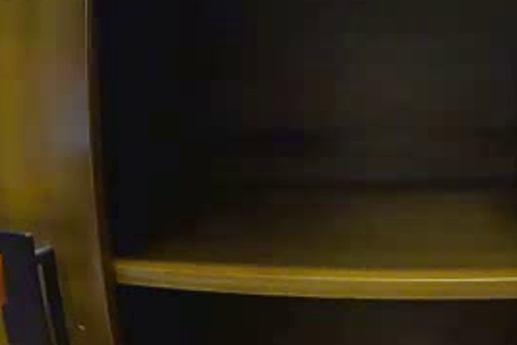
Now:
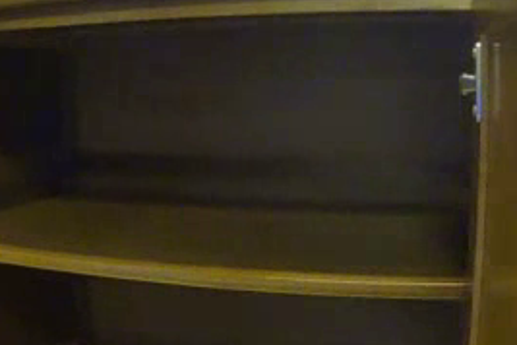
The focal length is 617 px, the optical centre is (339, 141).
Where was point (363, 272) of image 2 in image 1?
[436, 267]
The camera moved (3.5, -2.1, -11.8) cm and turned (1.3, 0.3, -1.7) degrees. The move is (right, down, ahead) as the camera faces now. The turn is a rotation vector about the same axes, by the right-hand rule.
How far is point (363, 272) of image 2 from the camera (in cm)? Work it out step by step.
In image 1: (436, 267)
Lens distortion: too large to triangulate
Depth by eye ≈ 48.1 cm
